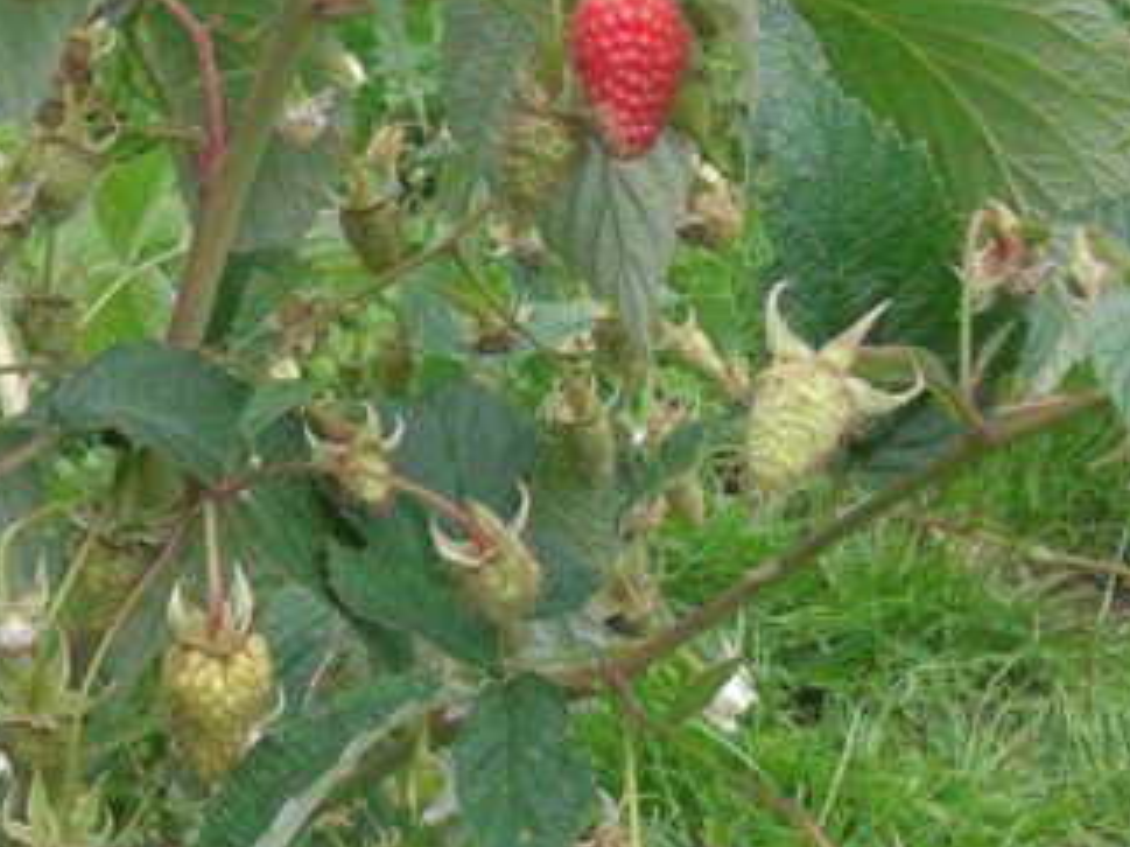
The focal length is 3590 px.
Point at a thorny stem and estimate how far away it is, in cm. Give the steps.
Position in the image: (823, 540)
Edges: (578, 687), (1096, 393)
Apparent span = sqrt((1096 - 578)^2 + (687 - 393)^2) = 596 px
True span: about 7.4 cm
Depth = focal length * true span / apparent span = 3590 * 7.4 / 596 = 44.6 cm
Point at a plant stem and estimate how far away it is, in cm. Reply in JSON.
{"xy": [288, 12], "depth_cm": 49.2}
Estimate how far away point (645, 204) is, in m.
0.48
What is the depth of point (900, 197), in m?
0.46
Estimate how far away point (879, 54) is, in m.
0.50
